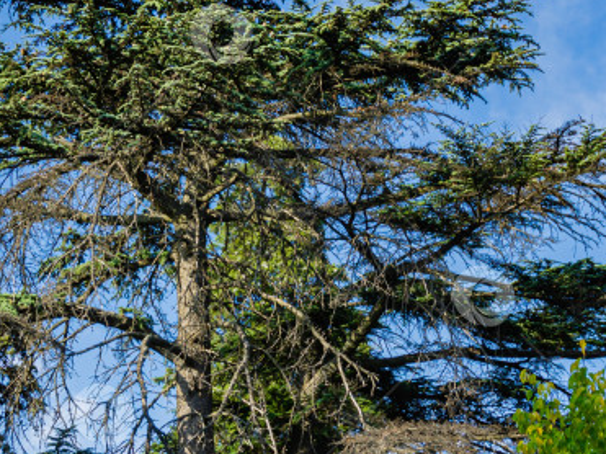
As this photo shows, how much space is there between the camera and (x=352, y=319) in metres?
17.6

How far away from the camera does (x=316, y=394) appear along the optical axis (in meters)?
16.0

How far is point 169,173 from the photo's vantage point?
1390 centimetres

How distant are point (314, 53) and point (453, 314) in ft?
14.9

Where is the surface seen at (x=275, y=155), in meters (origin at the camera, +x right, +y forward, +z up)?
(-0.40, 13.72, 0.99)

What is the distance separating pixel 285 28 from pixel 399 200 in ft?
10.6

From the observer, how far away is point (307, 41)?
49.4 ft

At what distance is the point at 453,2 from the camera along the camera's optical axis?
15490 mm

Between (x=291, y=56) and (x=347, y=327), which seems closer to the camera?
(x=291, y=56)

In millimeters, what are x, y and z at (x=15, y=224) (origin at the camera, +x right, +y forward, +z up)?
(-3805, 12580, 48)

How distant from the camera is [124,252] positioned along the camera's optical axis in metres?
15.1

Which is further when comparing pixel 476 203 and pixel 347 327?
pixel 347 327

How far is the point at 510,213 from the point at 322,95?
3.45 m

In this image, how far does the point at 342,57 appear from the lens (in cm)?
1557

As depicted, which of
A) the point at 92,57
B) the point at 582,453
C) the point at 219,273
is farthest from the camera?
the point at 219,273

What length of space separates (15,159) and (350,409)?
7.27 meters

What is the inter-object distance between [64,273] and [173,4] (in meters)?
4.21

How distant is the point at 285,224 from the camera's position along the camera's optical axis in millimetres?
15061

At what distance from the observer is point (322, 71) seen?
15778 mm

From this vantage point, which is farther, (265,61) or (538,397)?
(265,61)

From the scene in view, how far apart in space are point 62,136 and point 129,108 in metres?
2.47

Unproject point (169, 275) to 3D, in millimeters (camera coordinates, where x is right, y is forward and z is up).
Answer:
(-2212, 15878, -787)

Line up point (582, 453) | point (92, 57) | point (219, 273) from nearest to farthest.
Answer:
point (582, 453), point (92, 57), point (219, 273)
